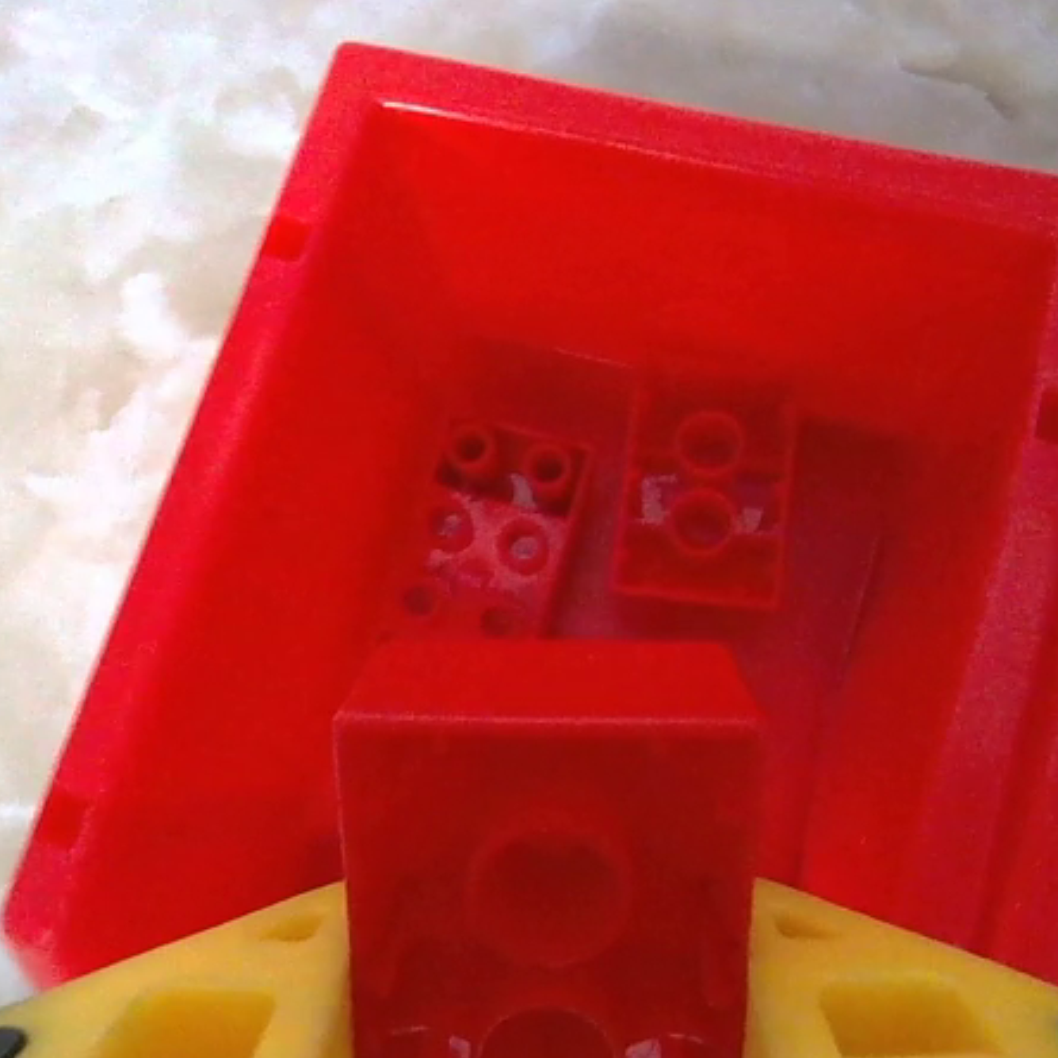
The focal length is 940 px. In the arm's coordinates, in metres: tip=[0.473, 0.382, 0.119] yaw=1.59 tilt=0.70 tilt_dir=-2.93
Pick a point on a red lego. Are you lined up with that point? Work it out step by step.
Red lego: at (550, 902)
Spot straight below the gripper: (534, 931)
Offset right in the picture ≈ 0.005 m
Offset up in the picture ≈ 0.005 m
Picture right, in the arm's axes = (cos(yaw), sin(yaw)) = (cos(1.59), sin(1.59)) = (-0.019, 1.000)
Picture up, in the arm's axes = (-sin(yaw), cos(yaw)) = (-1.000, -0.019)
Move = offset right × picture right + offset up × picture up = 0.005 × (-0.019, 1.000) + 0.005 × (-1.000, -0.019) = (-0.005, 0.005) m
Target = tip + move = (0.473, 0.382) + (-0.005, 0.005) = (0.468, 0.387) m
Distance to move = √((-0.005)² + 0.005²) = 0.007 m
Lined up (within 0.02 m)? 0.007 < 0.02, so yes
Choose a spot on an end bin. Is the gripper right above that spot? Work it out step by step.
End bin: at (246, 595)
Spot straight below the gripper: (534, 931)
Offset right in the picture ≈ -0.050 m
Offset up in the picture ≈ 0.044 m
Picture right, in the arm's axes = (cos(yaw), sin(yaw)) = (cos(1.59), sin(1.59)) = (-0.019, 1.000)
Picture up, in the arm's axes = (-sin(yaw), cos(yaw)) = (-1.000, -0.019)
Move = offset right × picture right + offset up × picture up = -0.050 × (-0.019, 1.000) + 0.044 × (-1.000, -0.019) = (-0.043, -0.051) m
Target = tip + move = (0.473, 0.382) + (-0.043, -0.051) = (0.430, 0.331) m
Distance to move = √((-0.043)² + (-0.051)²) = 0.067 m
Lined up (within 0.02 m)? 0.067 ≥ 0.02, so no
